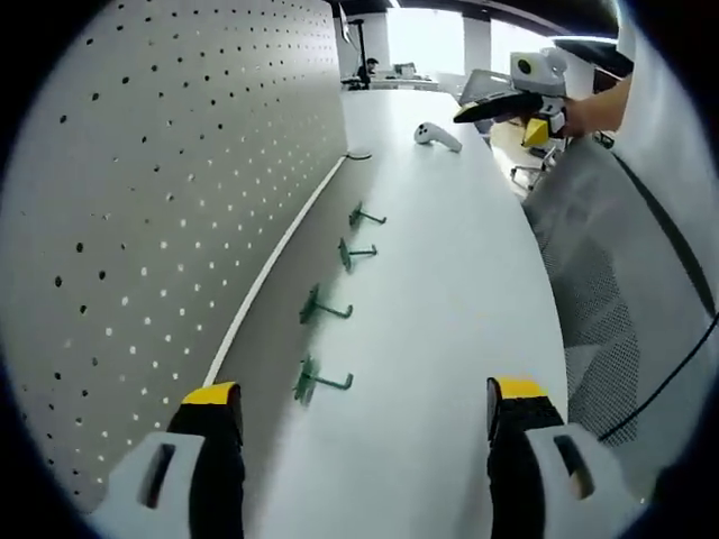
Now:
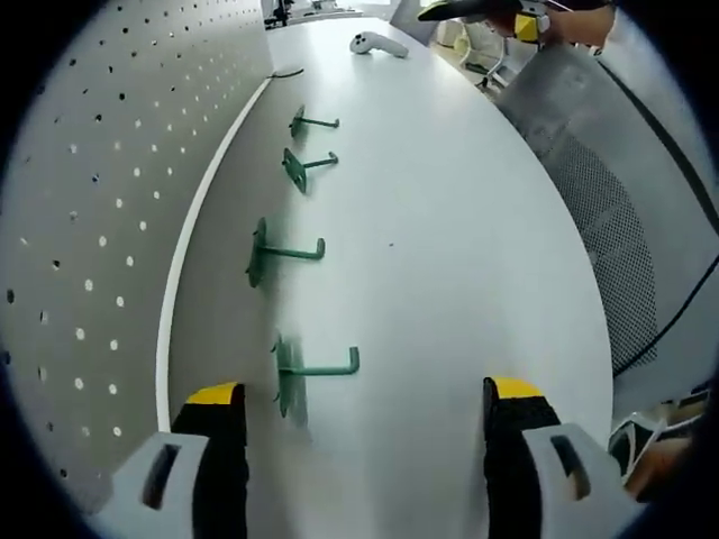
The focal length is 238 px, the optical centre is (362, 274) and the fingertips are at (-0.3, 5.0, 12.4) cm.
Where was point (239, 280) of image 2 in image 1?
[293, 319]
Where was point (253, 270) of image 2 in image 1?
[304, 313]
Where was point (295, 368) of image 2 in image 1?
[312, 375]
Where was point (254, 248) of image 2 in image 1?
[308, 301]
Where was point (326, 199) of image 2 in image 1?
[362, 279]
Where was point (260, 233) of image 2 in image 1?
[314, 292]
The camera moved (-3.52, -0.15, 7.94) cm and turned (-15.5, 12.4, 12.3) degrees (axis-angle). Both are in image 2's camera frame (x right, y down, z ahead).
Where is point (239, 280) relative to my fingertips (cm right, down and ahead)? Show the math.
In image 1: (293, 319)
Lens distortion: small
Without the rotation = (293, 319) rotated by (15.5, -12.4, -12.3) degrees = (240, 276)
Parallax in y = 276 − 280 = -4 px, too small to triangulate
Depth by eye ≈ 14.1 cm
Right of the camera ≈ -8.0 cm
Down from the camera ≈ 0.4 cm
Offset = (right, down, depth) − fingertips = (-8.0, 0.4, 14.1) − (-0.3, 5.0, 12.4) = (-7.7, -4.6, 1.7) cm
Between the fingers? no
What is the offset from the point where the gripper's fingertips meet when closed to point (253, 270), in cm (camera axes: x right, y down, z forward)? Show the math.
In image 1: (304, 313)
Lens distortion: small
Without the rotation = (304, 313) rotated by (15.5, -12.4, -12.3) degrees = (250, 267)
Parallax in x = 250 − 253 = -3 px, too small to triangulate
Depth by eye ≈ 13.2 cm
Right of the camera ≈ -6.5 cm
Down from the camera ≈ -0.3 cm
Offset = (right, down, depth) − fingertips = (-6.5, -0.3, 13.2) − (-0.3, 5.0, 12.4) = (-6.2, -5.3, 0.8) cm
Between the fingers? no
